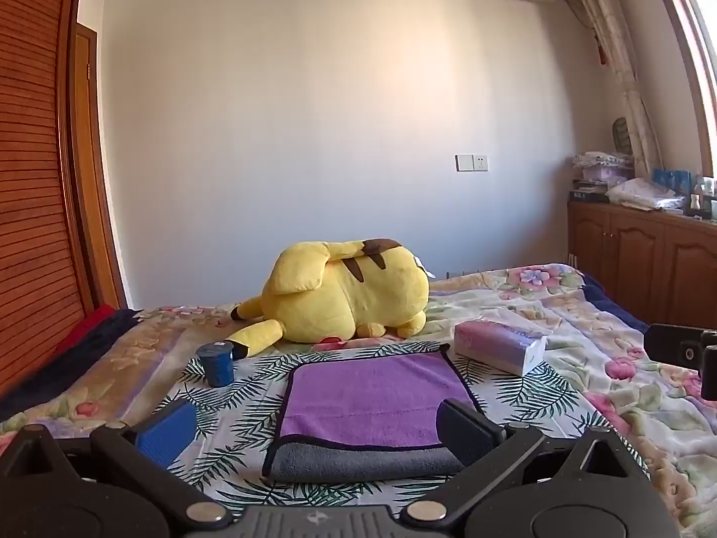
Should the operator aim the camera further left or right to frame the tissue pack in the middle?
Right
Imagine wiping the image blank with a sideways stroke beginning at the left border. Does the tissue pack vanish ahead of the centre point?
No
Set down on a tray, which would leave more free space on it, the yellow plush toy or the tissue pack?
The tissue pack
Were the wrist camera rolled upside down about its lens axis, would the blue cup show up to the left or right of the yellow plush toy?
Right
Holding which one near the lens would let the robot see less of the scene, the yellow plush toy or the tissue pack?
The yellow plush toy
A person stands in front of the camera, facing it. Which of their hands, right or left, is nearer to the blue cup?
Right
